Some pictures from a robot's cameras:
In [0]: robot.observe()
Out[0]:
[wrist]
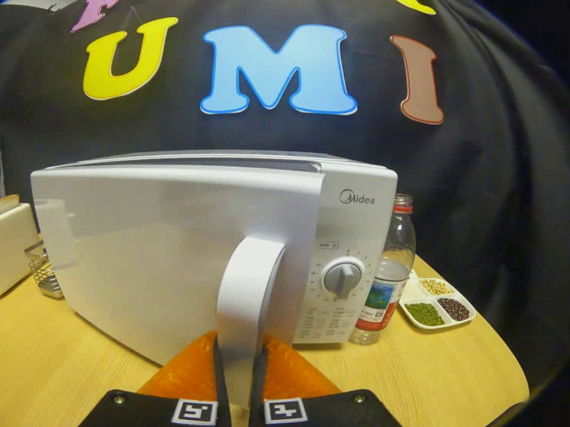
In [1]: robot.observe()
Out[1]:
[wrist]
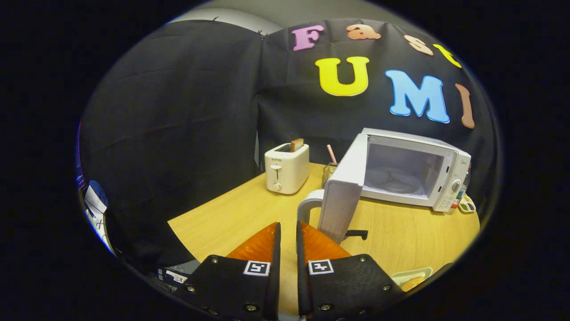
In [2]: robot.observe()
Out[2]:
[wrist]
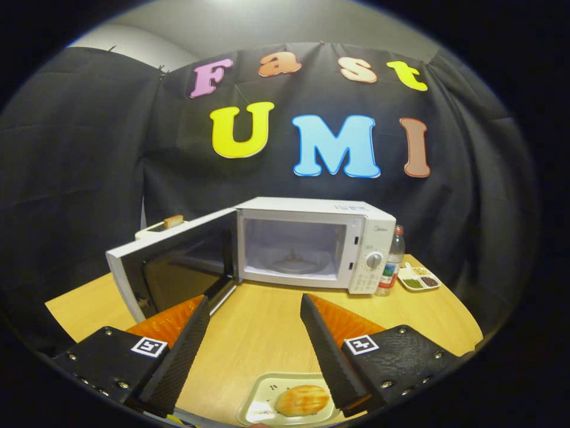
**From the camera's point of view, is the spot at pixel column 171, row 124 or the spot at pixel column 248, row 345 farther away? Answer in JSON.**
{"estimate": "spot at pixel column 171, row 124"}

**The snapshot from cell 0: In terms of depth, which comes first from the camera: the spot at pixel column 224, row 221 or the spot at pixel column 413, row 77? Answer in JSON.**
{"estimate": "spot at pixel column 224, row 221"}

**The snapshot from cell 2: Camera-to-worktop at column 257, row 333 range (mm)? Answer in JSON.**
{"estimate_mm": 323}

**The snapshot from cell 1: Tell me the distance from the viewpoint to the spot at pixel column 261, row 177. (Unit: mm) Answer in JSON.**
{"estimate_mm": 672}

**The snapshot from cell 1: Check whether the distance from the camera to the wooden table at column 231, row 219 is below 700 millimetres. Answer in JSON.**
{"estimate": true}

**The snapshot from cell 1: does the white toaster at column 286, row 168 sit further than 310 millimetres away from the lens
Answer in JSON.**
{"estimate": true}

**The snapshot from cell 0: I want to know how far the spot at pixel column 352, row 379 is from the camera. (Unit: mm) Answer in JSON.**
{"estimate_mm": 224}

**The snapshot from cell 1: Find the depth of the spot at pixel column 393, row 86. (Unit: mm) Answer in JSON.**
{"estimate_mm": 479}

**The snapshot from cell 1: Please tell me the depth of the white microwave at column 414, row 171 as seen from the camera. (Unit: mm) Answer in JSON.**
{"estimate_mm": 432}

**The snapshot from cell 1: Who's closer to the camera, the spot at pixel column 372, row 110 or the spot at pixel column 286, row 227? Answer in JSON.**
{"estimate": "spot at pixel column 286, row 227"}

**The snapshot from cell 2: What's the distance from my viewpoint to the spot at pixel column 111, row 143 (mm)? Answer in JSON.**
{"estimate_mm": 607}

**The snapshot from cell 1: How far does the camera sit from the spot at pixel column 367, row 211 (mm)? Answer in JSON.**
{"estimate_mm": 381}

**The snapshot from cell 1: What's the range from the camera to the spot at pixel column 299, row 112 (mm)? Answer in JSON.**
{"estimate_mm": 830}

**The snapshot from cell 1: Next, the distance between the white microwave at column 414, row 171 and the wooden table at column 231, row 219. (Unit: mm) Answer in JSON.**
{"estimate_mm": 706}

